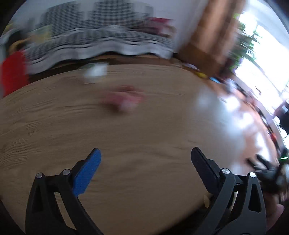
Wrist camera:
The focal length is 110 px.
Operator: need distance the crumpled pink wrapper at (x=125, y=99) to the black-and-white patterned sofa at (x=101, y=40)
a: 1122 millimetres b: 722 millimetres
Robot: b
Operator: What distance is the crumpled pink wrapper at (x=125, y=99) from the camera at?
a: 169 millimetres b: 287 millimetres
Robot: b
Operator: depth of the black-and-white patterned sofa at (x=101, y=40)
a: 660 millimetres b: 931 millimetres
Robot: a
